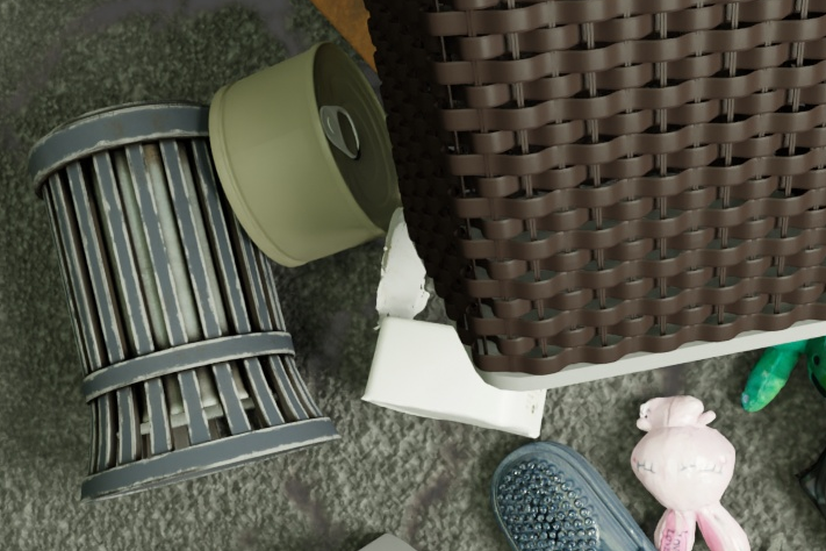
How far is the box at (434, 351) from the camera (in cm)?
67.7
